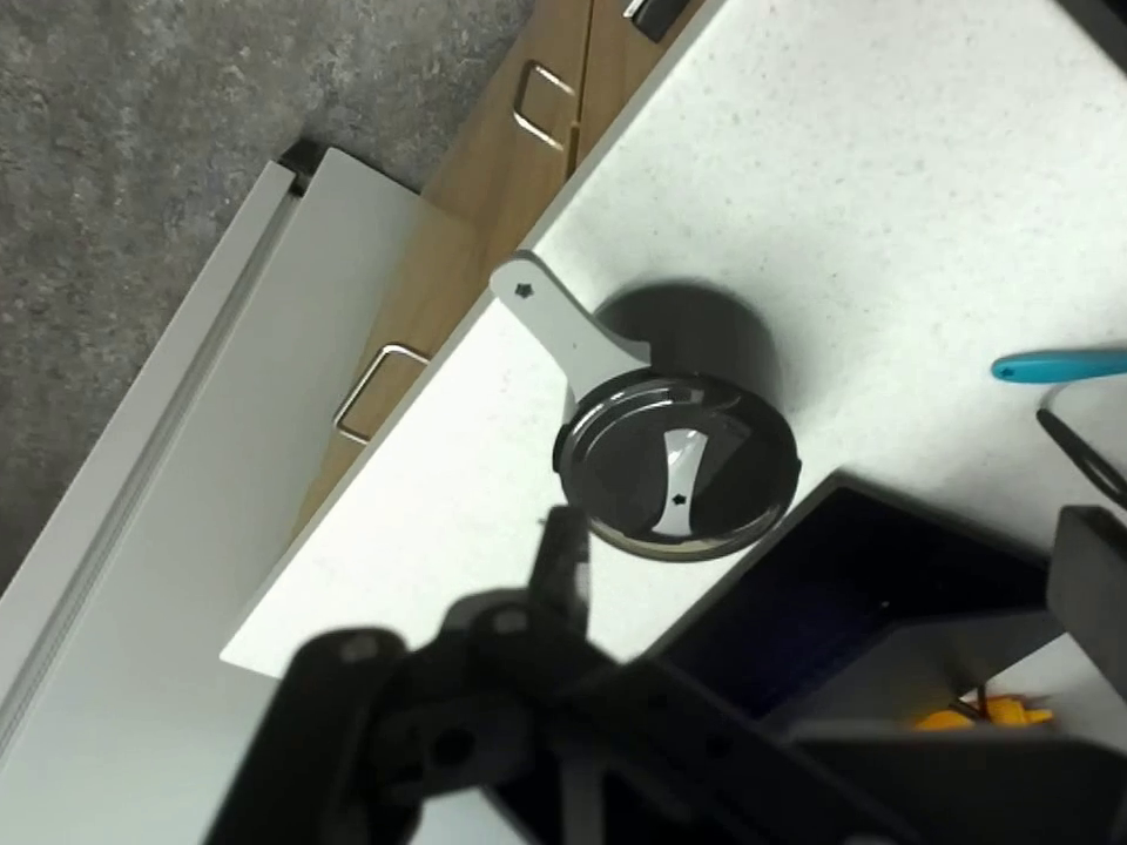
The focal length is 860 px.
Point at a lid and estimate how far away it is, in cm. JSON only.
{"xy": [676, 459], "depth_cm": 38.7}
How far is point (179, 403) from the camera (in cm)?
86.8
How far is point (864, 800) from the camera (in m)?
0.076
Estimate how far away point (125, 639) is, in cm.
69.6
